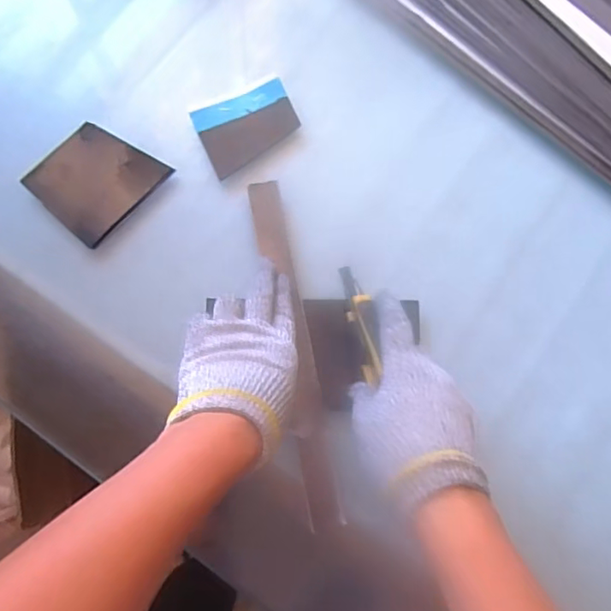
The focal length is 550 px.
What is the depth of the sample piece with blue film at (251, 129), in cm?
50.5
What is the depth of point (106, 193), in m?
0.49
